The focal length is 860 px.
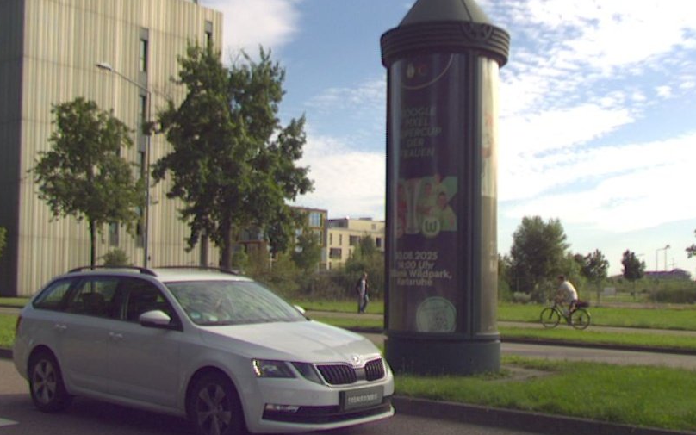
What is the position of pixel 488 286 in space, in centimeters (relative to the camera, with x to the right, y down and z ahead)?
(178, 86, 1090)

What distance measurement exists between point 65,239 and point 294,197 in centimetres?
3311

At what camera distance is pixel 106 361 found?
7.89 metres

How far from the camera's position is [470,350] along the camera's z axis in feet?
34.8

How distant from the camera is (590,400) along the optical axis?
26.5ft

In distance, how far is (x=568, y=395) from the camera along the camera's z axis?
26.8ft

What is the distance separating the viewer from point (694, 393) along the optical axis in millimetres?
8692

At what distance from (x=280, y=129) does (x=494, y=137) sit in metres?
25.3

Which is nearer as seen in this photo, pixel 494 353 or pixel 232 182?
pixel 494 353

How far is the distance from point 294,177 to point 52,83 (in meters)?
34.0

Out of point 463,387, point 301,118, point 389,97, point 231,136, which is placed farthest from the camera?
point 301,118

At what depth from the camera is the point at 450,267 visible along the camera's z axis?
10.7 meters

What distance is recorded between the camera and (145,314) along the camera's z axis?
7564 millimetres

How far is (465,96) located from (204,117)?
22.1m

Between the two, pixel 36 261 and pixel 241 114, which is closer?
pixel 241 114

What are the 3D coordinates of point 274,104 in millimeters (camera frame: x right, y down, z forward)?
(-2960, -4372, 34577)

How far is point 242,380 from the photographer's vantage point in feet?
22.5

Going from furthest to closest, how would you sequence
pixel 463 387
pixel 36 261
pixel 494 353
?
pixel 36 261, pixel 494 353, pixel 463 387

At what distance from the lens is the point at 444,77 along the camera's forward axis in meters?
10.8

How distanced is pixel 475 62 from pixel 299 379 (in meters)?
5.34

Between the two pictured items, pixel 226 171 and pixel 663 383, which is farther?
pixel 226 171

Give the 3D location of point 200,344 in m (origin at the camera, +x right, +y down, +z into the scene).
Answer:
(-1.24, 1.04, 7.18)

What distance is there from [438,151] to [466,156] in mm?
343
